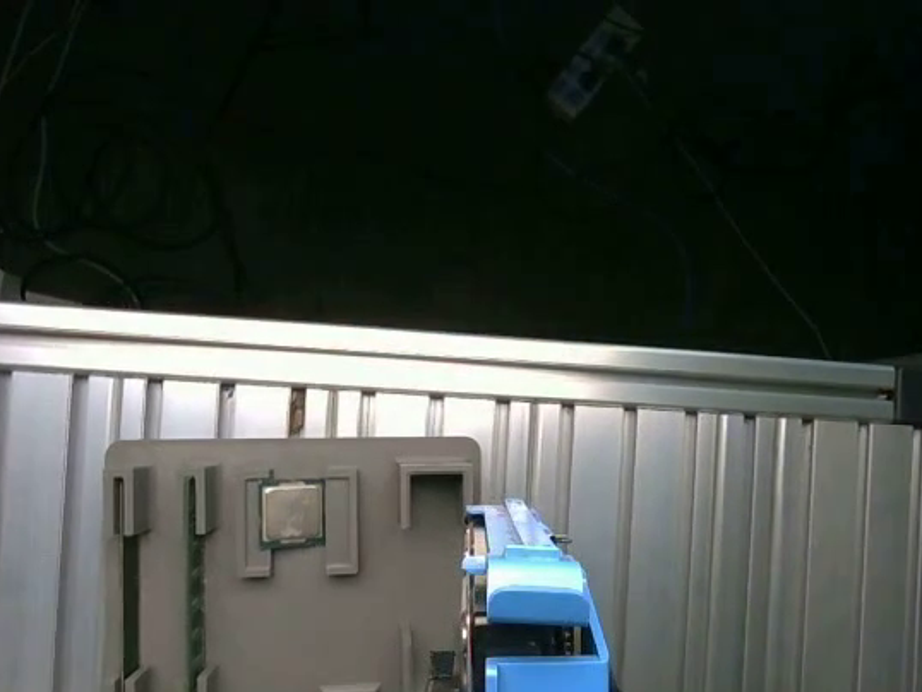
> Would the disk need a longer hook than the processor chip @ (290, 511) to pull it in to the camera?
No.
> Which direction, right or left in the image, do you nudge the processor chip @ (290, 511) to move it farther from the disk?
Left.
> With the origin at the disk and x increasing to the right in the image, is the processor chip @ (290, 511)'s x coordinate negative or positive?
Negative.
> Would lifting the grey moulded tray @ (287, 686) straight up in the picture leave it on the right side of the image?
No.
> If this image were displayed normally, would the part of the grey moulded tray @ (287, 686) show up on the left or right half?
Left.
